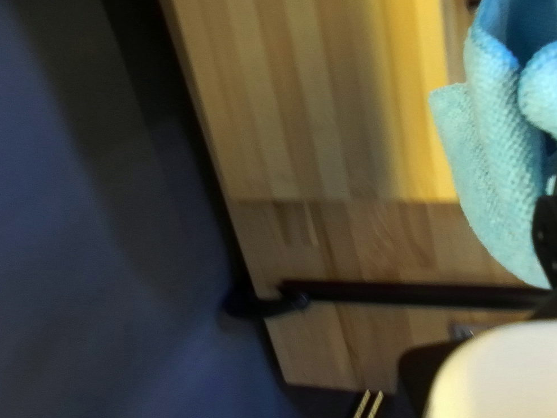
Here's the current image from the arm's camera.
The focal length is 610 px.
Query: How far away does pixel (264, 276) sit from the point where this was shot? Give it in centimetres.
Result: 75.0 centimetres.
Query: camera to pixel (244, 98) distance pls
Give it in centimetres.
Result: 44.1 centimetres.
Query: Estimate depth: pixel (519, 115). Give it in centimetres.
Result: 14.6 centimetres.
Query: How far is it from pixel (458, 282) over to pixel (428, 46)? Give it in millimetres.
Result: 335 millimetres.
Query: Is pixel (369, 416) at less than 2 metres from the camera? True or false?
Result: True.
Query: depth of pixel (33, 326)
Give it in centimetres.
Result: 54.4 centimetres.
